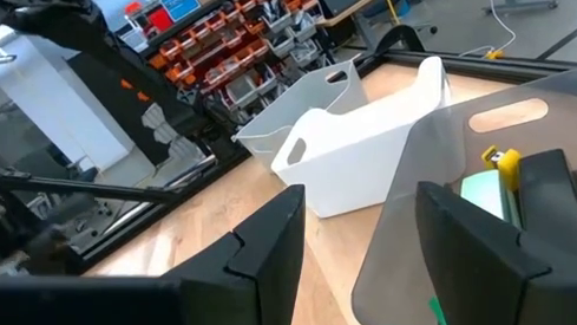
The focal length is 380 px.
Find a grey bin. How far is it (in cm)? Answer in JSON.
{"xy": [262, 142], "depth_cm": 54.4}
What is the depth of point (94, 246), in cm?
74.5
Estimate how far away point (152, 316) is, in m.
0.036
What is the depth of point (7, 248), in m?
0.335
